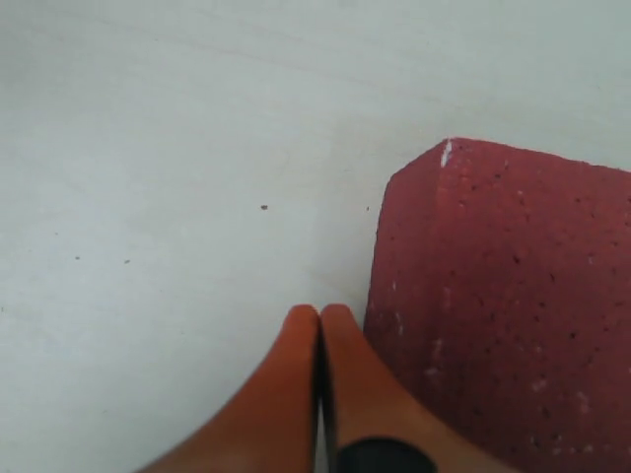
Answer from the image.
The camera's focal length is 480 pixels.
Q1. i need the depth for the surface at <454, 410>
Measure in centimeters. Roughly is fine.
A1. 10

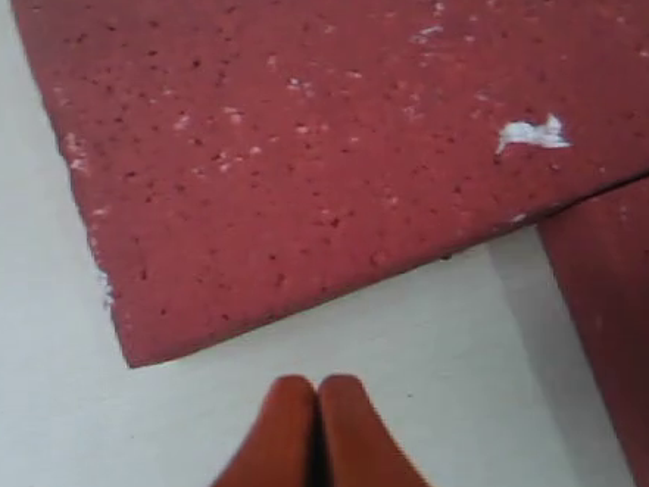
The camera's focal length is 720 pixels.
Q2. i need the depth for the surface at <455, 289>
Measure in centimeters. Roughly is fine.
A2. 23

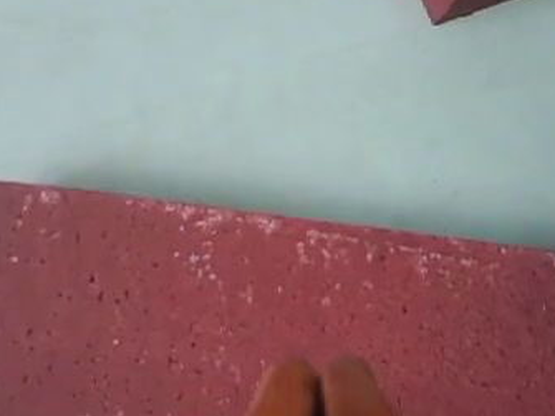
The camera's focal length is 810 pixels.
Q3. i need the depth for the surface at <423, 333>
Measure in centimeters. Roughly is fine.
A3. 30

